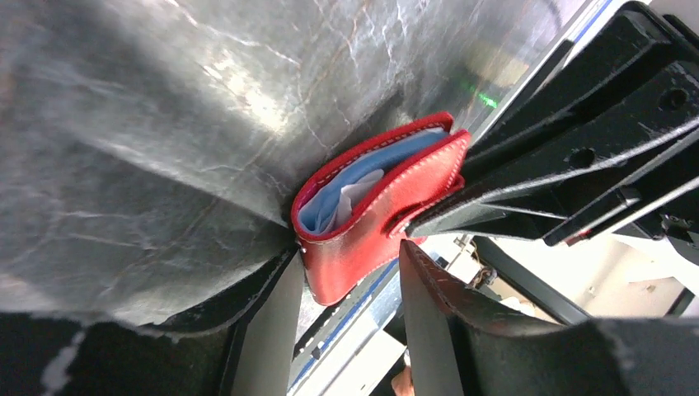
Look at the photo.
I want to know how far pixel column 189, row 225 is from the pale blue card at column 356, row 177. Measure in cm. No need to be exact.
about 6 centimeters
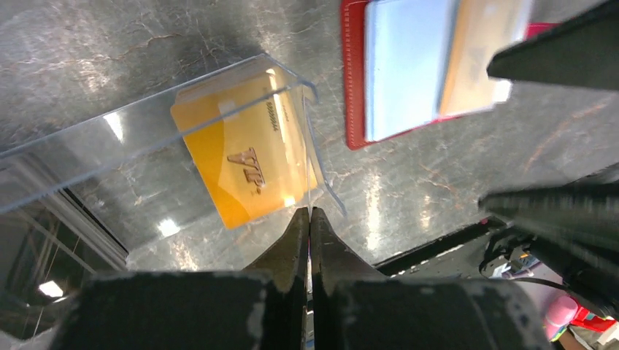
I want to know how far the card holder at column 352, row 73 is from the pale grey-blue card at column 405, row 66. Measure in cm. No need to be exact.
about 4 centimeters
